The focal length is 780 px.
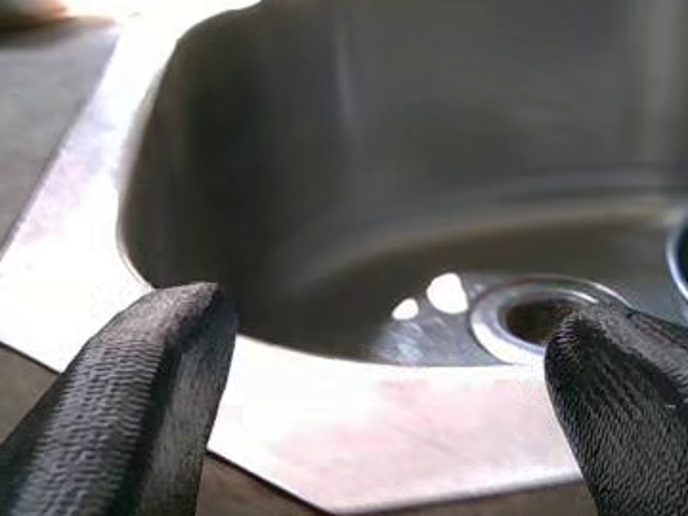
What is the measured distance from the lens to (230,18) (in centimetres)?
46.4

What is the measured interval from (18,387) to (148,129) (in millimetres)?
172

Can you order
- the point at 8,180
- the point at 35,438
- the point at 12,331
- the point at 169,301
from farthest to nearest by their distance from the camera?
1. the point at 8,180
2. the point at 12,331
3. the point at 169,301
4. the point at 35,438

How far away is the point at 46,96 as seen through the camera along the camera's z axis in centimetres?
33.4

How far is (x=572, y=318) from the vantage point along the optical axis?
0.340 ft

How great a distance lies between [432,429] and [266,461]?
1.05 inches

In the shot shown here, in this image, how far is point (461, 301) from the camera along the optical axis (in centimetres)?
53.2

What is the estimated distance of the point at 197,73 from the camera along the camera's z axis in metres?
0.424

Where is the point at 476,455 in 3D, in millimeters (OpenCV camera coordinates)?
(20, 30, 117)

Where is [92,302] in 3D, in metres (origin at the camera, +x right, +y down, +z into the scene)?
(-0.055, 0.010, 0.171)

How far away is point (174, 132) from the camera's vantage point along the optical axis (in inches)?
14.18

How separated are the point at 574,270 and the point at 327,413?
448 mm

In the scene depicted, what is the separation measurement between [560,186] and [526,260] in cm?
7.0

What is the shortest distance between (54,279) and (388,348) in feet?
1.089

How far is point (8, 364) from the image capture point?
0.154 metres

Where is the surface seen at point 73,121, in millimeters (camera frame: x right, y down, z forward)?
(-105, -53, 299)

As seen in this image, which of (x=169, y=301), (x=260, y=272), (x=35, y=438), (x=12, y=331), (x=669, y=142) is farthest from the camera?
(x=669, y=142)

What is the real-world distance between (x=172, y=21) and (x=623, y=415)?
16.15 inches

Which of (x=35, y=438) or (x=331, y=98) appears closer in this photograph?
(x=35, y=438)

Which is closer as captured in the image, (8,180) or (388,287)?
(8,180)

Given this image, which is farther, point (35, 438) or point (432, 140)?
point (432, 140)

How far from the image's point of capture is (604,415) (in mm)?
90

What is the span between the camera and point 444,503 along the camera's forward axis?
110mm
